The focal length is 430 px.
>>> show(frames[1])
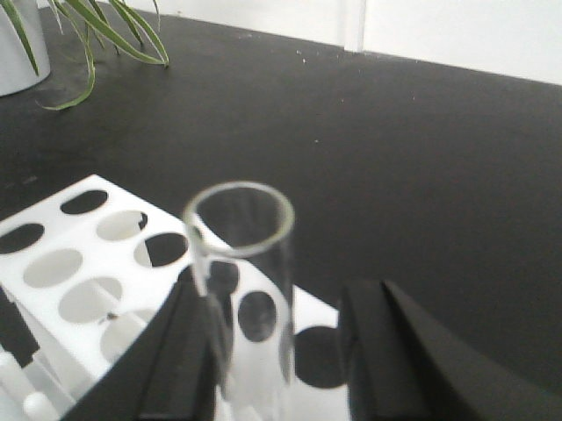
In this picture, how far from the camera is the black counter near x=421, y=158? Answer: 16.6 inches.
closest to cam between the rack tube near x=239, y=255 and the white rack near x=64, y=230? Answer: The rack tube.
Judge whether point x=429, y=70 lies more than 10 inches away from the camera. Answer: Yep.
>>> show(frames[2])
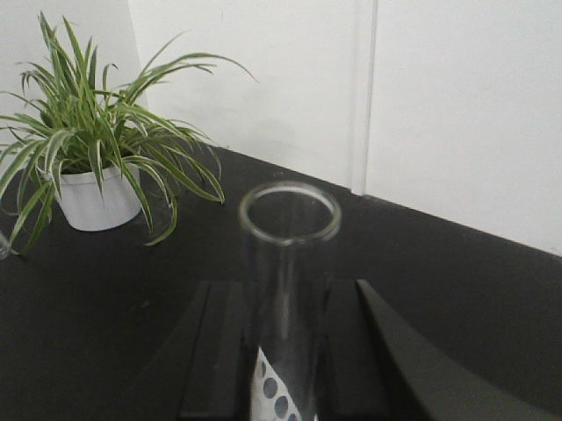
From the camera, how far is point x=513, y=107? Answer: 26.1 inches.
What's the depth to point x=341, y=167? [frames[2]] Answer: 36.3 inches.
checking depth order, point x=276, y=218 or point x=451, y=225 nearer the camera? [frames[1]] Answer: Point x=276, y=218.
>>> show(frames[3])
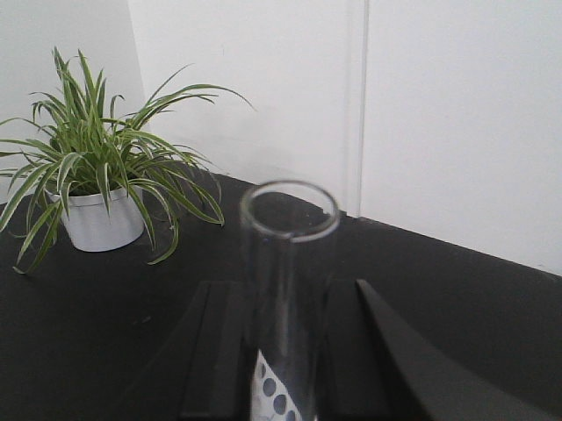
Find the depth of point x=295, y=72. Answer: 36.1 inches.
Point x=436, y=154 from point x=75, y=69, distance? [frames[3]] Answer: 35.9 inches.
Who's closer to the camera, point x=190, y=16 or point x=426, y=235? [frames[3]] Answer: Point x=426, y=235.
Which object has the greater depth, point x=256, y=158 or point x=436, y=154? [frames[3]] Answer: Point x=256, y=158.
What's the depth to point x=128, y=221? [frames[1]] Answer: 8.4 inches.
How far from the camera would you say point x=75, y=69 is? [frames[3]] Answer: 44.2 inches.
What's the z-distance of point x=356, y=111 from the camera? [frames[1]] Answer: 19.9 inches.
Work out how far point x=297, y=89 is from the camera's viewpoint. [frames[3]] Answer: 36.6 inches.
